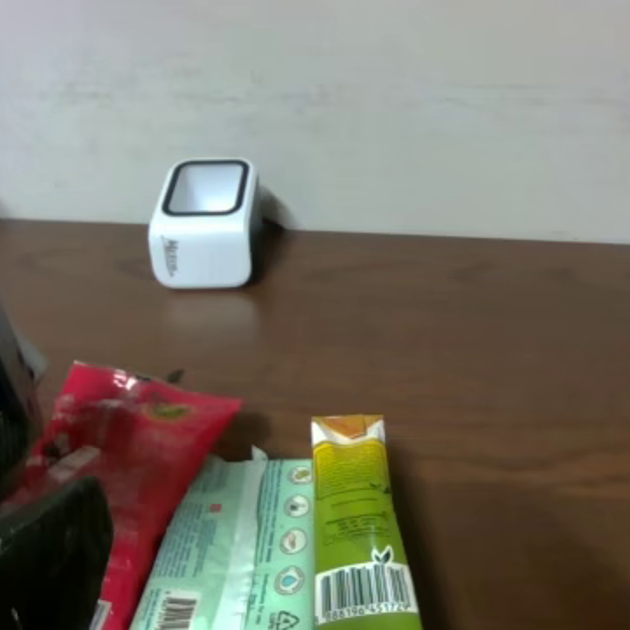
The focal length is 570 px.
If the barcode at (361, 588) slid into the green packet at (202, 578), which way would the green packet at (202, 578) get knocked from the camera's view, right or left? left
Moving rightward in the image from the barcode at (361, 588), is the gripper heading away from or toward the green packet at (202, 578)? away from
